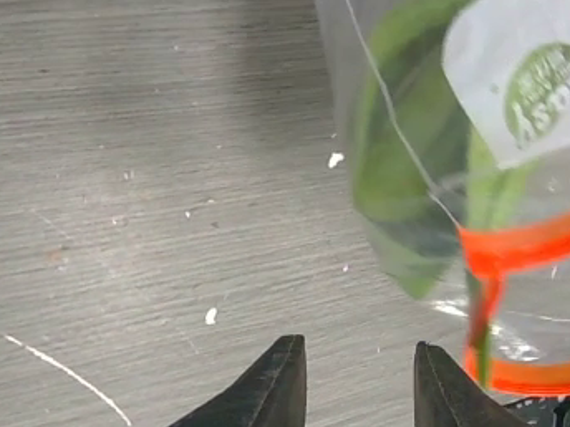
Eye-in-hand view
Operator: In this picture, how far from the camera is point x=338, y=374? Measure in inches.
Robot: 15.2 in.
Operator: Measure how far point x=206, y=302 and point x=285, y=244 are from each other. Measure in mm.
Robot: 52 mm.
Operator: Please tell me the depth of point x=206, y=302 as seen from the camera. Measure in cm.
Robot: 34.6 cm.
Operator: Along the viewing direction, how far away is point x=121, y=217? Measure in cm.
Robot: 32.2 cm.
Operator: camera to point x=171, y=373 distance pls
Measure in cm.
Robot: 34.9 cm.
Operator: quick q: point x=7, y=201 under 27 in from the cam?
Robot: Yep.
